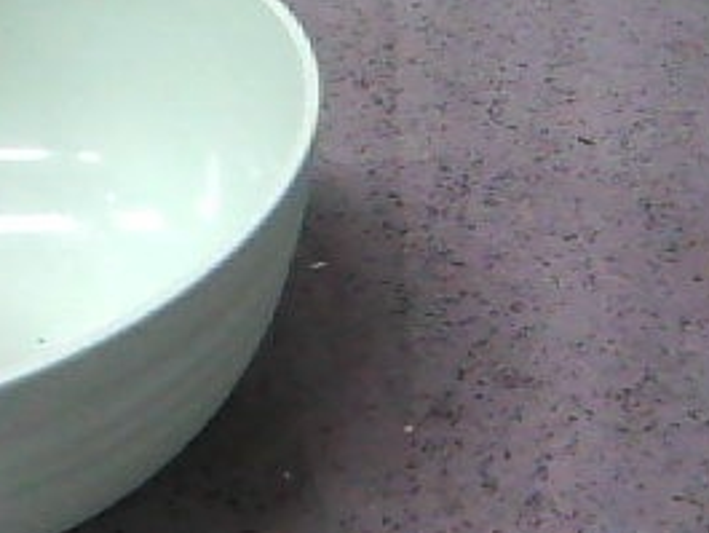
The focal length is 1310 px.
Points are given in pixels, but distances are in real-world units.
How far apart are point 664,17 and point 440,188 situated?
14.1 cm

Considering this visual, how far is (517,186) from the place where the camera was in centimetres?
43.4

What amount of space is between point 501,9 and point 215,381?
0.919 feet

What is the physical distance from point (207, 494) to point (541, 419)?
90 millimetres

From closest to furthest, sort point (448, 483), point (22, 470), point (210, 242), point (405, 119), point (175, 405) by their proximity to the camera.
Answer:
point (22, 470) → point (175, 405) → point (448, 483) → point (210, 242) → point (405, 119)

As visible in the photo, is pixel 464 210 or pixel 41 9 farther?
pixel 464 210

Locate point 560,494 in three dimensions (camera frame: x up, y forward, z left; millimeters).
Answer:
(-56, 338, -51)

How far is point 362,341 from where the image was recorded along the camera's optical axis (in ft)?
1.25

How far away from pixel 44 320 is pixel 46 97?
2.69 inches

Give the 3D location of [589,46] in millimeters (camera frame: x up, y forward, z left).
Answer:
(83, 497, -89)

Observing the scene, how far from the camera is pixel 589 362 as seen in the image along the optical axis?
0.37 meters

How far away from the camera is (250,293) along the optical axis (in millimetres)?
280

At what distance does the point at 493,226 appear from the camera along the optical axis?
0.42 metres

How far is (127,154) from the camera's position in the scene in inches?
15.42

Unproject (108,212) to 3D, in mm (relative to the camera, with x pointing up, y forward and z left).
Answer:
(16, 393, 74)

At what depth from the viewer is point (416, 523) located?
1.091 ft

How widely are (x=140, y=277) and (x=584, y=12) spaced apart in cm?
23.1

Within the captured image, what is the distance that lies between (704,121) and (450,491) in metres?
0.19

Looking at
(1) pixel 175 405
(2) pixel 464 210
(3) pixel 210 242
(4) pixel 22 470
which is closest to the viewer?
(4) pixel 22 470

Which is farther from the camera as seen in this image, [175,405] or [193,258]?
[193,258]

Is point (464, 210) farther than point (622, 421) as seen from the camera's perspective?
Yes

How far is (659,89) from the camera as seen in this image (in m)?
0.47

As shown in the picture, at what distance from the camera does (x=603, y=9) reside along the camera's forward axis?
0.52m
